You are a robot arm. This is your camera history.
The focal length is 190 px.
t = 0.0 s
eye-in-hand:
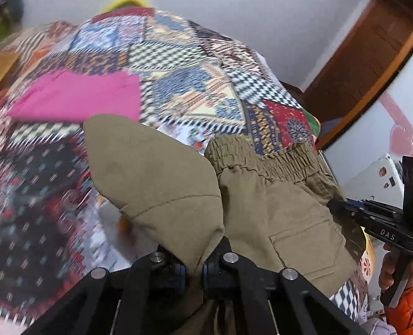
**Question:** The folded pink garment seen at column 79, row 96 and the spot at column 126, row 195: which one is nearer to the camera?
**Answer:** The spot at column 126, row 195.

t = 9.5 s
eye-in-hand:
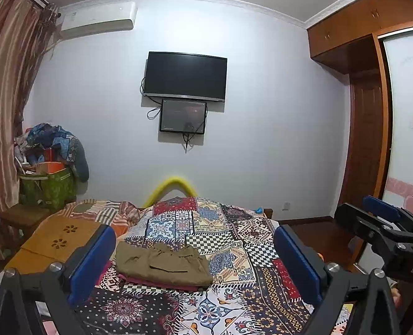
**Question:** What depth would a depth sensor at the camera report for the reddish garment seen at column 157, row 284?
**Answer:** About 19.0 in.

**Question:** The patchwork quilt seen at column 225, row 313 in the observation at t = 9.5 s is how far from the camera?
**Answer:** About 14.7 in.

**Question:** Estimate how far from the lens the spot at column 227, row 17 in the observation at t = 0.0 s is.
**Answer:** About 47.9 in.

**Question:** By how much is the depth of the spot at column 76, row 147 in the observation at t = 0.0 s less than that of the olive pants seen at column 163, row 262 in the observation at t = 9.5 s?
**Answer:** 13.3 in.

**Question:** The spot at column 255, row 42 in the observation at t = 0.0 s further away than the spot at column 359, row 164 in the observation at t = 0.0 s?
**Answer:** Yes.

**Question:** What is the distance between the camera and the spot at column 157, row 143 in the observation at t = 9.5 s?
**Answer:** About 67.1 in.

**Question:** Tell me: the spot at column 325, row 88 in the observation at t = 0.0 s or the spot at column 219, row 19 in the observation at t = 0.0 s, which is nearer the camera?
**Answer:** The spot at column 219, row 19 in the observation at t = 0.0 s.

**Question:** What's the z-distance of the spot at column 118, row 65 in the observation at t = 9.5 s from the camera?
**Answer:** About 59.1 in.

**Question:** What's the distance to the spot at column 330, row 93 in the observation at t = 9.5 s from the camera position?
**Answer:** About 75.2 in.

